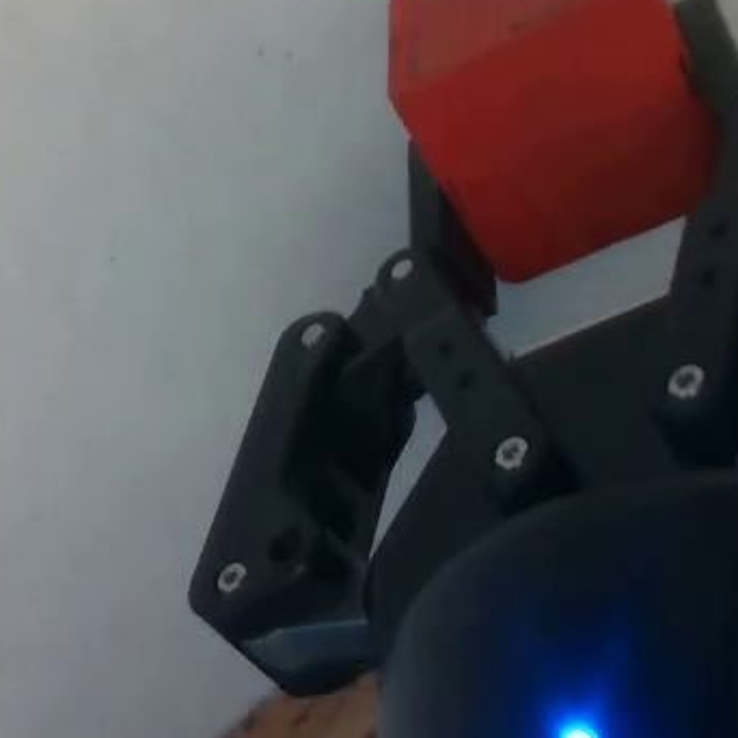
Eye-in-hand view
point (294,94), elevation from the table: 0 centimetres
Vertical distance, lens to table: 28 centimetres
